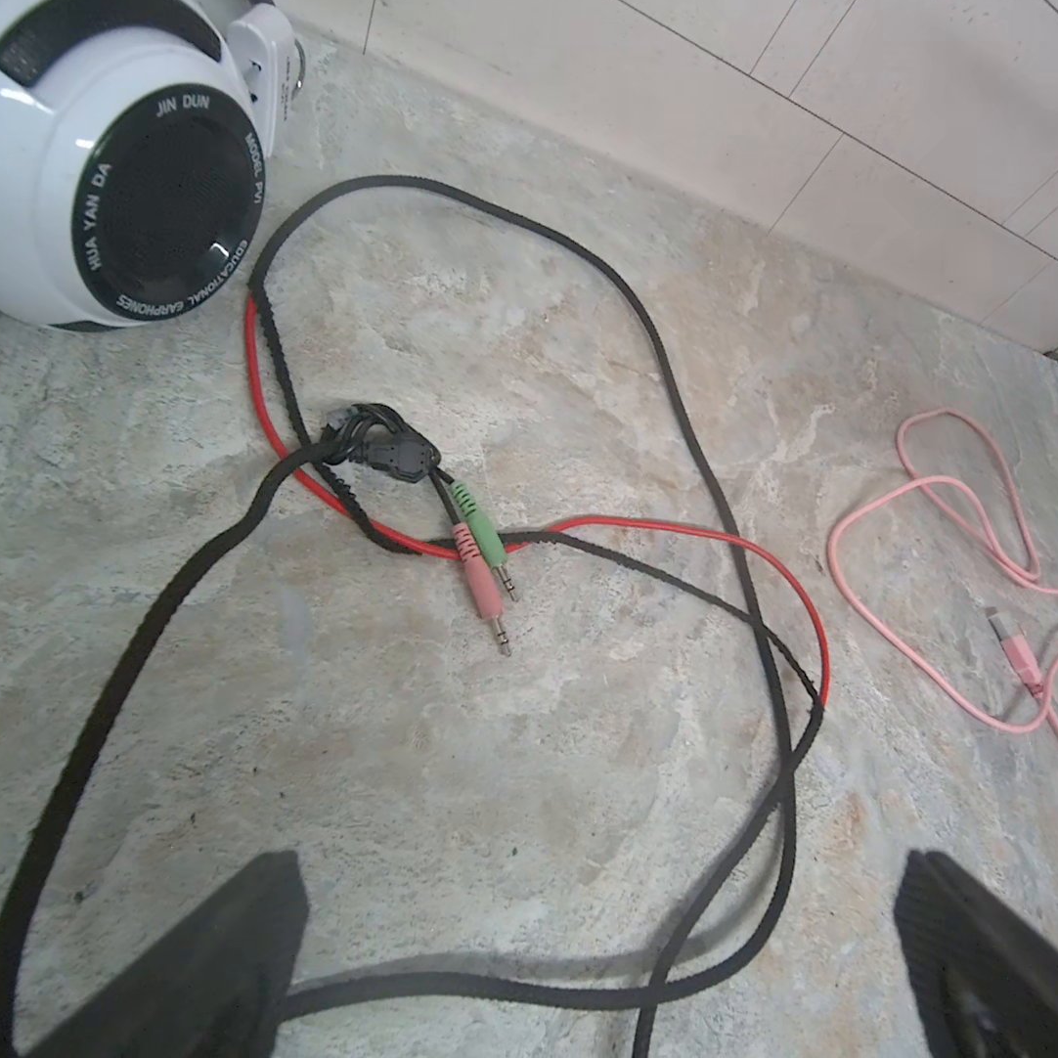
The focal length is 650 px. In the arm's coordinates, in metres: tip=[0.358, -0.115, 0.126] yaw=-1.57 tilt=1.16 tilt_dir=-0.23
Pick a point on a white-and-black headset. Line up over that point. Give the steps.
White-and-black headset: pixel (36, 118)
Spot straight below the gripper: (387, 957)
Offset right in the image ~ -0.129 m
Offset up in the image ~ 0.144 m
Image right, in the arm's axes = (cos(yaw), sin(yaw)) = (cos(-1.57), sin(-1.57)) = (0.001, -1.000)
Image up, in the arm's axes = (-sin(yaw), cos(yaw)) = (1.000, 0.001)
Move = offset right * image right + offset up * image up = -0.129 * (0.001, -1.000) + 0.144 * (1.000, 0.001) = (0.144, 0.129) m
Goal = tip + move = (0.358, -0.115) + (0.144, 0.129) = (0.502, 0.014) m
Length of the move = sqrt(0.144**2 + 0.129**2) = 0.193 m
Lined up already (within 0.02 m)? 0.193 >= 0.02, so no
